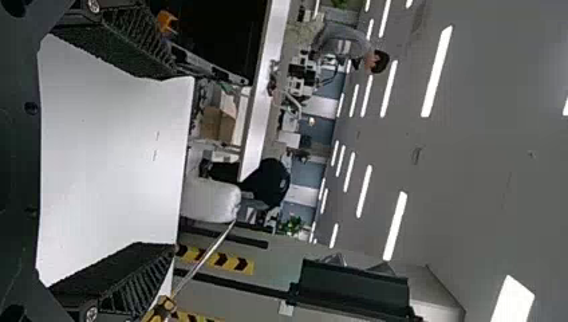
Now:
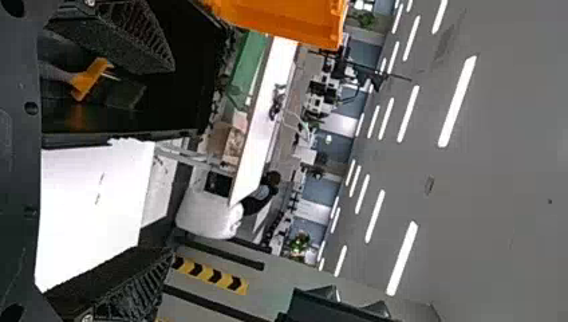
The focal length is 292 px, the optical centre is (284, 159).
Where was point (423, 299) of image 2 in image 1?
[419, 262]
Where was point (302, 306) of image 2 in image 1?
[313, 274]
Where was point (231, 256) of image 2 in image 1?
[234, 238]
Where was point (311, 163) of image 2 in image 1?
[296, 146]
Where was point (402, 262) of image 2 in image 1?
[395, 230]
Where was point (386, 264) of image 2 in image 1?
[379, 235]
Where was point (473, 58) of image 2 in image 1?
[449, 28]
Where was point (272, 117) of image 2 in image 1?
[270, 93]
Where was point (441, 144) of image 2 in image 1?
[424, 114]
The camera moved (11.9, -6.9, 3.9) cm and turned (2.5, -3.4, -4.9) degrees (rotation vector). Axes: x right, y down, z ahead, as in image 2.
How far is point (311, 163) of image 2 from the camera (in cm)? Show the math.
Match in image 1: (296, 146)
Lens distortion: small
Corrected for the turn = (296, 146) rotated by (-2.5, 3.4, 4.9) degrees = (314, 161)
Disparity in x = 314 - 311 = 3 px, too small to triangulate
Estimated depth ≈ 1124.4 cm
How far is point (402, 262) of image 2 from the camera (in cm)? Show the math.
Match in image 1: (395, 230)
Lens distortion: small
Corrected for the turn = (395, 230) rotated by (-2.5, 3.4, 4.9) degrees = (410, 256)
Disparity in x = 410 - 402 = 8 px, too small to triangulate
Estimated depth ≈ 417.5 cm
